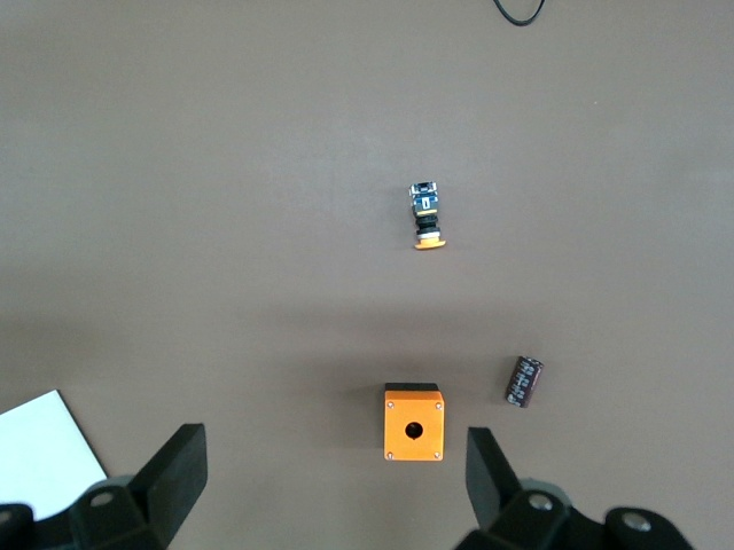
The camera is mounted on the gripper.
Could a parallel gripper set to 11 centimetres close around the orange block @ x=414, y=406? yes
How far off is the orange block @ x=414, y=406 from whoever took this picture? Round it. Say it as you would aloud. fifty-four centimetres
